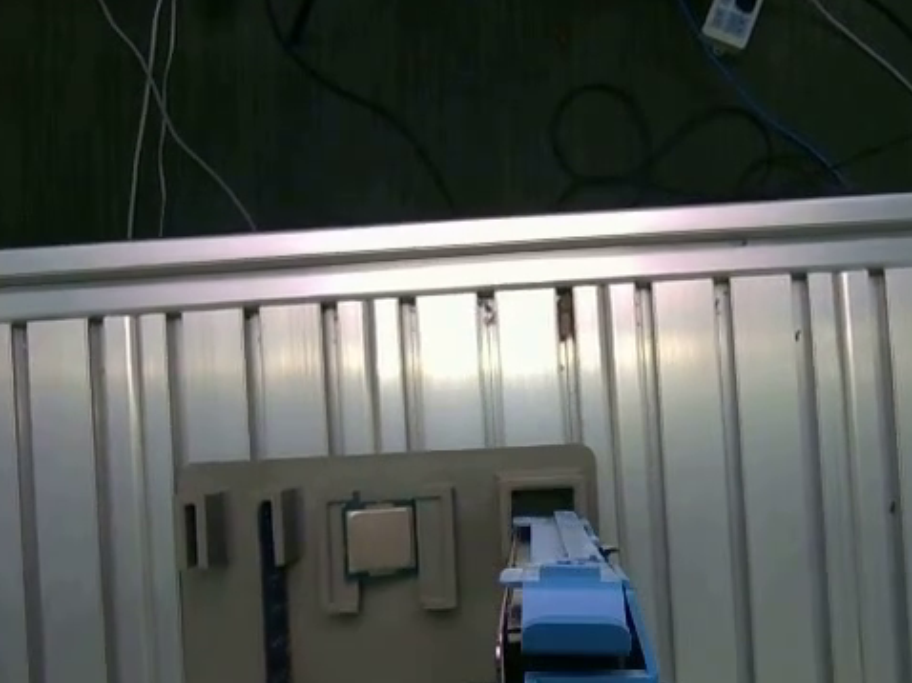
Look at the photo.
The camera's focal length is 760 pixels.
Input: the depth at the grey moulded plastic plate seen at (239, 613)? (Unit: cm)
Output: Approximately 37.4 cm
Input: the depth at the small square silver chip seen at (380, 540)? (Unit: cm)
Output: Approximately 36.5 cm
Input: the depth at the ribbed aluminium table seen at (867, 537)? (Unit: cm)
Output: Approximately 38.5 cm
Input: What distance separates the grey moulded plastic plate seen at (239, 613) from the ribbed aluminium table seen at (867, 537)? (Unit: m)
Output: Approximately 0.319 m
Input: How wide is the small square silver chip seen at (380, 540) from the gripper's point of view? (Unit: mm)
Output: Approximately 33 mm
